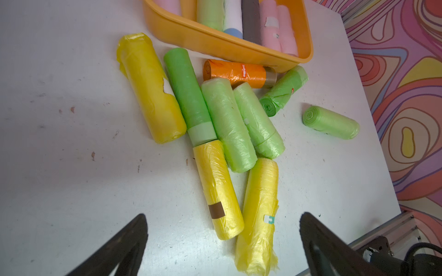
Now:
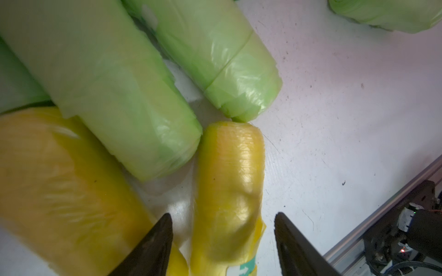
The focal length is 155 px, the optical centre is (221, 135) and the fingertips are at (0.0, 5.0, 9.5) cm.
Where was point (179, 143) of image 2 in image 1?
[252, 160]
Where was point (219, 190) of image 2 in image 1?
[262, 182]
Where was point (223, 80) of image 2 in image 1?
[266, 142]
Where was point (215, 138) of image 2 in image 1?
[261, 162]
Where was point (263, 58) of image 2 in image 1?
[279, 138]
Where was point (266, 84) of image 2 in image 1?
[279, 146]
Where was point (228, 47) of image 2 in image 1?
[269, 133]
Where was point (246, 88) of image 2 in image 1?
[273, 146]
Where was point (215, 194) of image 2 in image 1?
[260, 184]
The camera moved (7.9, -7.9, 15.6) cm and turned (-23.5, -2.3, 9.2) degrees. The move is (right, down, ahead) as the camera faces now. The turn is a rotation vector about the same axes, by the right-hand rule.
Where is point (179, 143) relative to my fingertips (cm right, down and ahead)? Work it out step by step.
Match in image 1: (252, 160)
Lens distortion: small
Corrected for the turn = (252, 160) rotated by (23.5, 2.3, -9.2) degrees = (258, 89)
Disparity in x = 258 − 179 = 79 px
Pixels from centre = 258 − 221 = 37 px
Depth = (focal length × move right − pixels from centre × move ahead) / disparity = (155 × 7.9 − 37 × 15.6) / 79 = (1224.5 − 577.2) / 79 = 647.3 / 79 = 8.2 cm
Right of the camera = (x − centre x) × depth / focal length = (179 − 221) × 8.2 / 155 = -2.2 cm
Down from the camera = (y − centre y) × depth / focal length = (143 − 135) × 8.2 / 155 = 0.4 cm
From the fingertips = (right, down, depth) − fingertips = (-2.2, 0.4, 8.2) − (0.0, 5.0, 9.5) = (-2.2, -4.6, -1.3) cm
Between the fingers? no
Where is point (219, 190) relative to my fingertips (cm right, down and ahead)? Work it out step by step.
Match in image 1: (262, 182)
Lens distortion: small
Corrected for the turn = (262, 182) rotated by (23.5, 2.3, -9.2) degrees = (269, 110)
Disparity in y = 110 − 190 = -80 px
Pixels from centre = 110 − 135 = -25 px
Depth = (focal length × move down − pixels from centre × move ahead) / disparity = (155 × (-7.9) − (-25) × 15.6) / (-80) = (-1224.5 − (-390)) / (-80) = -834.5 / (-80) = 10.4 cm
Right of the camera ≈ -0.2 cm
Down from the camera ≈ 3.4 cm
From the fingertips = (right, down, depth) − fingertips = (-0.2, 3.4, 10.4) − (0.0, 5.0, 9.5) = (-0.2, -1.6, 0.9) cm
Between the fingers? no
